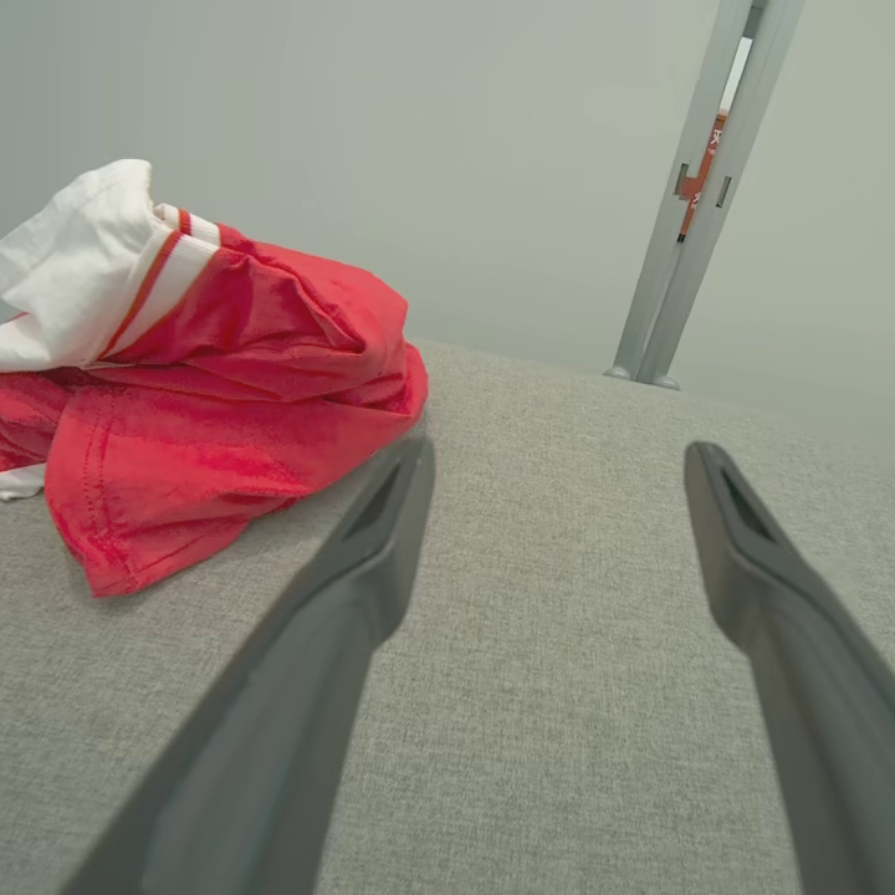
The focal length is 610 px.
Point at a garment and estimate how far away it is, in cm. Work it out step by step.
Pixel: (195, 380)
Endpoints: (50, 201), (274, 510)
Size in pixels = √((274 - 50)² + (510 - 201)²) = 382 px
Real size ≈ 14.8 cm
Depth = focal length · real size / size in pixels = 610 · 14.8 / 382 = 23.6 cm
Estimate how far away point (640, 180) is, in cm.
68.7
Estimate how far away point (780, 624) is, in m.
0.072
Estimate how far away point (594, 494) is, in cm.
33.0
